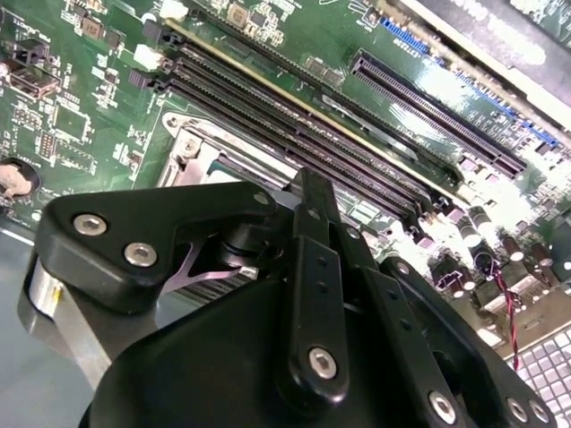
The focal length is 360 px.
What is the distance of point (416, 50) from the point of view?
0.143m

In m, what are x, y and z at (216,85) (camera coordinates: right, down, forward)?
(-0.030, -0.057, 0.155)

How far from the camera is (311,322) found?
7.2 cm

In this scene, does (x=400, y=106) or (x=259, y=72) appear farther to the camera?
(x=400, y=106)

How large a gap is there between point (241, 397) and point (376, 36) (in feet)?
0.452

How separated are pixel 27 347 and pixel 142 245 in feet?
0.528

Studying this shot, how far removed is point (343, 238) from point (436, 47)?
2.52 inches

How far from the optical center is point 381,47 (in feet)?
0.469

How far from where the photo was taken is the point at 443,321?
0.344 feet

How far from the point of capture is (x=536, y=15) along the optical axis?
13.0cm

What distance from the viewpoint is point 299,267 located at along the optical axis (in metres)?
0.088

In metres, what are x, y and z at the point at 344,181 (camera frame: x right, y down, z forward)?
(0.029, -0.016, 0.176)

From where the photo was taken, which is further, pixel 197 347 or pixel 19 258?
pixel 19 258

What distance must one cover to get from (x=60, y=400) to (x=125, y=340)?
14.9cm

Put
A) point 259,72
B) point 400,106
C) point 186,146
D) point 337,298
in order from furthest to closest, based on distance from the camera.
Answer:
point 186,146, point 400,106, point 259,72, point 337,298

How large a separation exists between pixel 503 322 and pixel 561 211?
6.9cm

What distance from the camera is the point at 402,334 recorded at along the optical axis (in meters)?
0.081

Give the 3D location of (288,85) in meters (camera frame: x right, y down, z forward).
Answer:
(0.001, -0.048, 0.132)

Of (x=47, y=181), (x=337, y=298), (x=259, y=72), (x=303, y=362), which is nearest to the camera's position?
(x=303, y=362)

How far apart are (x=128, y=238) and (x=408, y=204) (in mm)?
142

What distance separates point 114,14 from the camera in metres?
0.147

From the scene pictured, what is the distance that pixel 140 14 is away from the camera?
0.478ft

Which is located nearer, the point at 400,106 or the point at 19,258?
the point at 400,106
